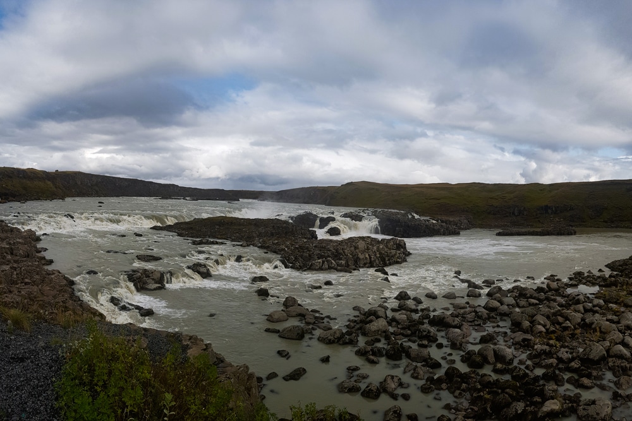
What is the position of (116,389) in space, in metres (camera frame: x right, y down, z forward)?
(-3.60, 3.23, 6.43)

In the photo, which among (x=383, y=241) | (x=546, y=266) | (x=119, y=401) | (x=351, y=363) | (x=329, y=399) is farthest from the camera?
(x=383, y=241)

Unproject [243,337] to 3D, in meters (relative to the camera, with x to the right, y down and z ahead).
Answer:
(-3.50, 6.15, 17.25)

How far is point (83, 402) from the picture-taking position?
600 cm

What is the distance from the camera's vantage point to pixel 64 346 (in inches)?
364

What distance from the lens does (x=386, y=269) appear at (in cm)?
3447

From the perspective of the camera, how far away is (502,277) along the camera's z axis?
3109cm

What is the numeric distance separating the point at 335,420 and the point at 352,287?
17779mm

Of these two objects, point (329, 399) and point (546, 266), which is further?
point (546, 266)

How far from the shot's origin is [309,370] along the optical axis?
46.1 feet

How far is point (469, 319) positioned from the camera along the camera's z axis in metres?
19.8

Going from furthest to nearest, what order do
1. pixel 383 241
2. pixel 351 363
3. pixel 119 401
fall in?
pixel 383 241
pixel 351 363
pixel 119 401

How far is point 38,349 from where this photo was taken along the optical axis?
9.45m

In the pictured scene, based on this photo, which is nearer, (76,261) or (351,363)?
(351,363)

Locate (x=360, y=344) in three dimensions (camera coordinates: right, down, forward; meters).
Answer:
(2.07, 6.26, 16.58)

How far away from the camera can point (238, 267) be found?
32.6 m

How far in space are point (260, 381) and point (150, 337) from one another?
444 centimetres

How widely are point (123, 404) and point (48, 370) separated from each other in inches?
128

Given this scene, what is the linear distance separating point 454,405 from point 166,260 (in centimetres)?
2661

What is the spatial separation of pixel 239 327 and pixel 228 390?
11400 mm

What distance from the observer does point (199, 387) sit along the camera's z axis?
7.75 meters

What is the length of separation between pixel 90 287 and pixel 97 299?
1.75 metres

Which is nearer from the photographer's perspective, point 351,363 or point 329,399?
point 329,399
